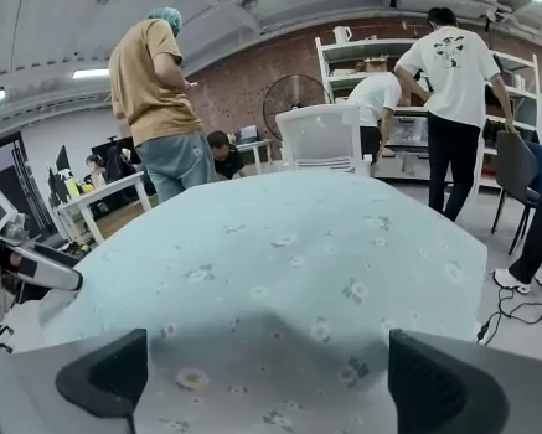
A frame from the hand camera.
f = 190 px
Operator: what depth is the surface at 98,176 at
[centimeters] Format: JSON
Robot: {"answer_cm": 214.3}
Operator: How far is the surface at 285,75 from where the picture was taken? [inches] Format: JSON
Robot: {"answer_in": 112.3}
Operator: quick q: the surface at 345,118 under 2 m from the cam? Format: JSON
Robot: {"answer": true}
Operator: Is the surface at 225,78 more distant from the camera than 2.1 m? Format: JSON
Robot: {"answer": true}
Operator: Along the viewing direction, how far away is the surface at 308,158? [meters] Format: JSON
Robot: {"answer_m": 1.149}
